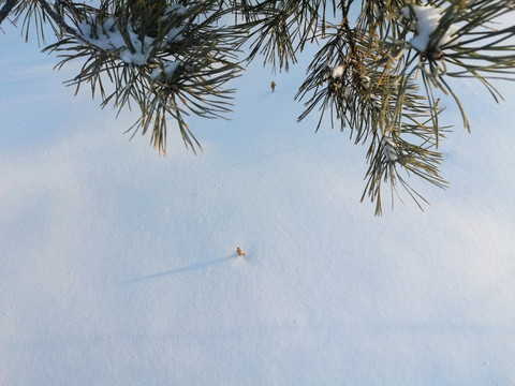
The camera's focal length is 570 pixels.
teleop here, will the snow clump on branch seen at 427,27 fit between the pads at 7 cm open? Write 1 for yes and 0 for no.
1

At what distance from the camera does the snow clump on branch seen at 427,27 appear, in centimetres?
46.3 cm

